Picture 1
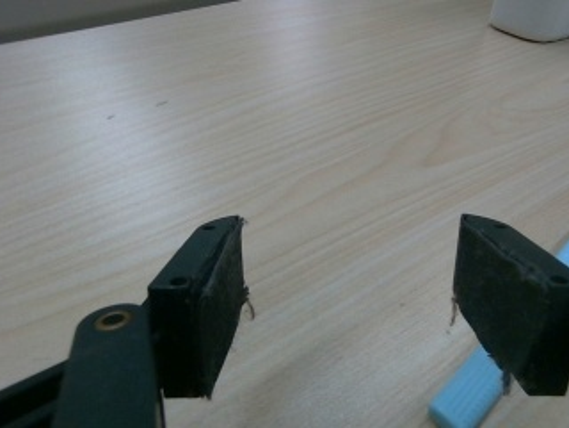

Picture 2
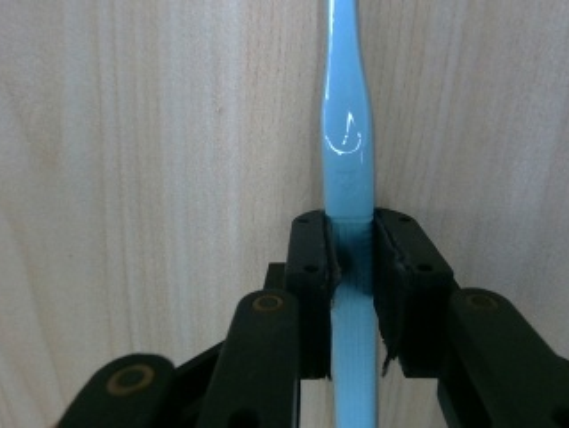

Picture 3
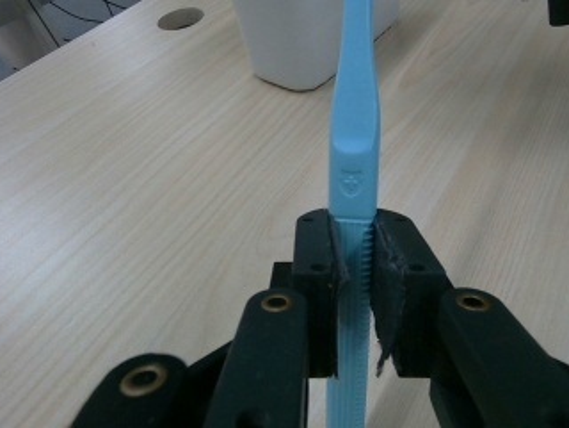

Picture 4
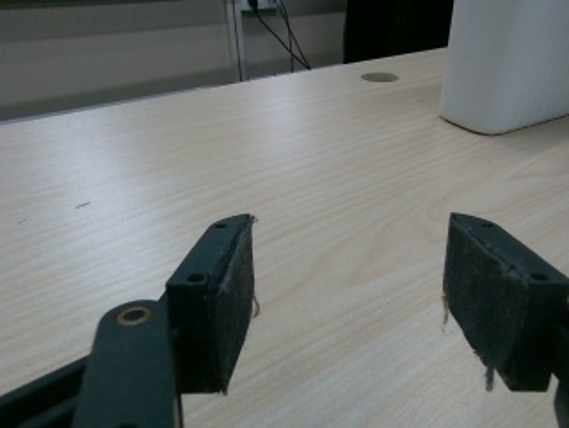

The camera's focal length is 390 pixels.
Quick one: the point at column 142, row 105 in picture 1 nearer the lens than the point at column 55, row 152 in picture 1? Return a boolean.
False

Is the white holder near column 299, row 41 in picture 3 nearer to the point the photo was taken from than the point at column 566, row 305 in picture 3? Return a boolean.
False

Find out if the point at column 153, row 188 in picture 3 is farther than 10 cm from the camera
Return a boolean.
True

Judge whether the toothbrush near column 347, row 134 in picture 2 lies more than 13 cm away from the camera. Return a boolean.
False

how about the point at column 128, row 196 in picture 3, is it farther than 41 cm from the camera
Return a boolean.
False

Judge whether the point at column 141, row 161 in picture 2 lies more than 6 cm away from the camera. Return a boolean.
True

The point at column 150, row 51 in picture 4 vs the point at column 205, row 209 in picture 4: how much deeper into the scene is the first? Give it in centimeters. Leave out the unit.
123.0

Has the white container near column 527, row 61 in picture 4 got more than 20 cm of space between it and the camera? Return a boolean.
True

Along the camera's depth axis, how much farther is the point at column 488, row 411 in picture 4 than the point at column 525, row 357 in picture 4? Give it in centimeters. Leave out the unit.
5.9

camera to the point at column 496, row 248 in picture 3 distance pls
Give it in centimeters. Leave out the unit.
18.9

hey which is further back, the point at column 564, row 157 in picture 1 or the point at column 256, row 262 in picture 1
point at column 564, row 157 in picture 1

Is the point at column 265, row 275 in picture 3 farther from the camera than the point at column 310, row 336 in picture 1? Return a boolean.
True

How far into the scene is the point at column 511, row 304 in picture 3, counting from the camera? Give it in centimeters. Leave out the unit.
17.0

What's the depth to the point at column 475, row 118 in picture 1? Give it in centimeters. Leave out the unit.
23.1

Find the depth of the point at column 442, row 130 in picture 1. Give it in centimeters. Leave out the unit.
22.3

